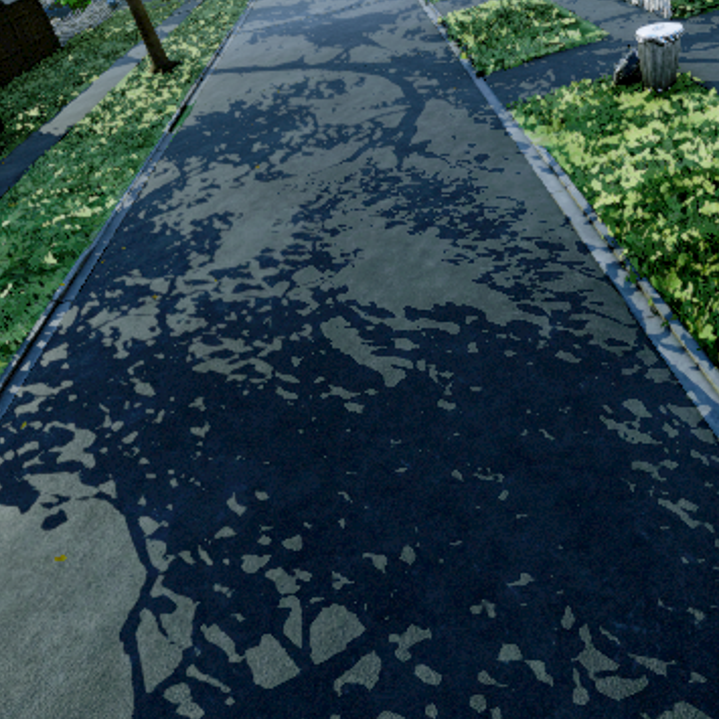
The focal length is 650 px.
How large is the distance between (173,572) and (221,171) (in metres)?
8.09

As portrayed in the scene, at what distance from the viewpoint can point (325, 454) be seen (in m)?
5.67

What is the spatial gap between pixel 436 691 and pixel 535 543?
3.68ft

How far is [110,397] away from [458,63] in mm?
10569

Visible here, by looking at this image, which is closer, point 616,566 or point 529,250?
point 616,566

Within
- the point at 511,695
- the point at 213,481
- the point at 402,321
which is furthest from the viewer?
the point at 402,321

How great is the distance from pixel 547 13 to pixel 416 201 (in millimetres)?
9177

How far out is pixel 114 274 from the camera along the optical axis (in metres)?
9.24

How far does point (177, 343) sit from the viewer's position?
7.50m

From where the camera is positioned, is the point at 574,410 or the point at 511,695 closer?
the point at 511,695

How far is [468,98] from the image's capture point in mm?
11556

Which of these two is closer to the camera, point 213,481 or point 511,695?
point 511,695

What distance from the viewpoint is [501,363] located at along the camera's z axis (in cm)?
599

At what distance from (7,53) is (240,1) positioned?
10.6 metres

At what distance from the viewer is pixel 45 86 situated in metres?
20.6

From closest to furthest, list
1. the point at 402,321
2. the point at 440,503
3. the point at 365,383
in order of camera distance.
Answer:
the point at 440,503, the point at 365,383, the point at 402,321

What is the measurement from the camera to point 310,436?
5870 millimetres

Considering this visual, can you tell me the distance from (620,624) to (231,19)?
1045 inches

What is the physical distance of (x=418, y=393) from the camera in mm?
5951

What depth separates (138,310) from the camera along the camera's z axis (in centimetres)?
827

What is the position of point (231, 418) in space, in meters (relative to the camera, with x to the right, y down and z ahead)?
(-1.19, 0.50, 6.31)

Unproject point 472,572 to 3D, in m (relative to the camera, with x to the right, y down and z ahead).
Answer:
(0.76, 1.37, 4.58)

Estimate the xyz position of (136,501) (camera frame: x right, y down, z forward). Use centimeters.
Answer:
(-187, 114, 581)
